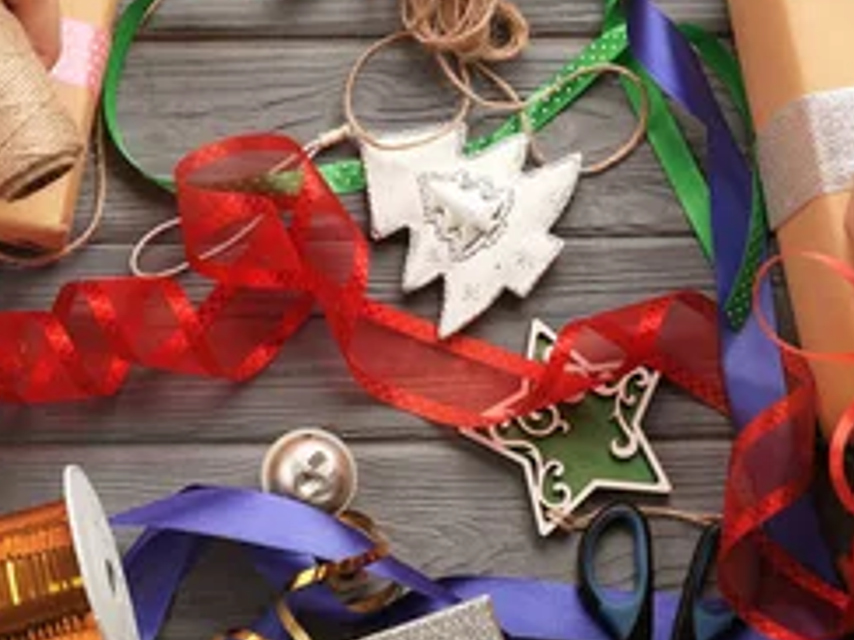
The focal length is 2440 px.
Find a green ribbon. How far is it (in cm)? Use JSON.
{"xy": [551, 92], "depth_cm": 100.8}
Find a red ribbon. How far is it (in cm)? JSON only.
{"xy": [243, 333], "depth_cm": 99.8}
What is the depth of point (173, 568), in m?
0.979
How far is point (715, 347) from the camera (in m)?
0.990
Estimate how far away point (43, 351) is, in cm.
97.6
